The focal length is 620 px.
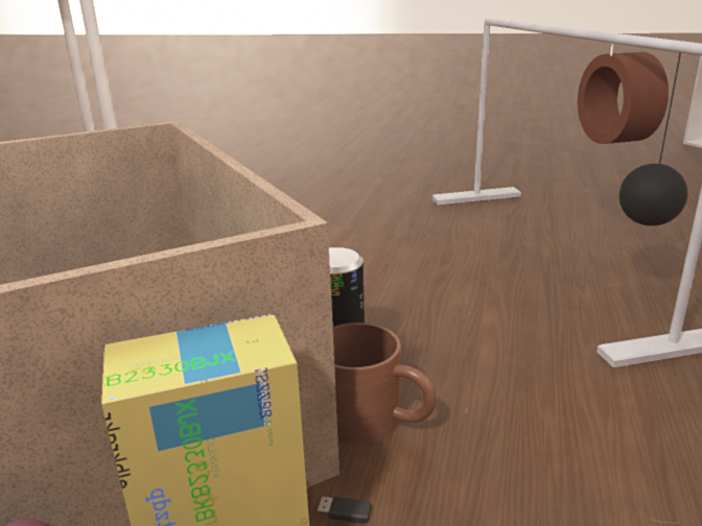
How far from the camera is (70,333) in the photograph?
1.168 feet

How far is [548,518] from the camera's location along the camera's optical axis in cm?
45.6

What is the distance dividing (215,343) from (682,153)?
1.332 metres

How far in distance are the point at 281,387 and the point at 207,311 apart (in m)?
0.084

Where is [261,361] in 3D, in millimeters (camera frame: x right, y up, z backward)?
(-49, -54, -337)

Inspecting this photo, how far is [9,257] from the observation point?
690mm

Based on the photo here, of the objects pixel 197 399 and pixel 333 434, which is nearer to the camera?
pixel 197 399

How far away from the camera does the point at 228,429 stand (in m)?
0.339

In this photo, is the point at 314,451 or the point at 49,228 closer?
the point at 314,451

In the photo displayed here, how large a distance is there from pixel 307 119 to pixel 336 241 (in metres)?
0.942

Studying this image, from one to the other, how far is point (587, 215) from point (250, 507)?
2.744ft

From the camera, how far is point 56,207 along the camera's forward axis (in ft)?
2.280

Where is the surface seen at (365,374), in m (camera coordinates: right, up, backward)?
(0.012, -0.091, -0.504)

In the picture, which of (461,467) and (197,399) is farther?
(461,467)

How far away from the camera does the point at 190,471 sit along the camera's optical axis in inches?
13.45

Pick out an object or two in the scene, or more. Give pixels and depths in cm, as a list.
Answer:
- ball [653, 194]: 62.2 cm
- plug [345, 509]: 46.0 cm
- mug [372, 385]: 51.1 cm

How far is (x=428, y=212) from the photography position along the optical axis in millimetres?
1063

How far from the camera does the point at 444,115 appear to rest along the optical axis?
181.5 centimetres
